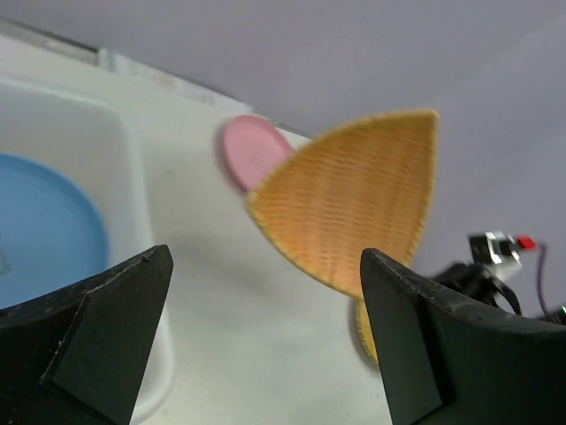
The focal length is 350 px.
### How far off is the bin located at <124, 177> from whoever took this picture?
approx. 36.2 cm

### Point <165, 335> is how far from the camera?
approx. 31.1 cm

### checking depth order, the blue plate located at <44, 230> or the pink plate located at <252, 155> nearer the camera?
the blue plate

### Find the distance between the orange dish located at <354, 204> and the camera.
approx. 37.2 cm

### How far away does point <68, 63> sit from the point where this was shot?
approx. 49.8 cm

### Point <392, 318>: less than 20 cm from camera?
yes

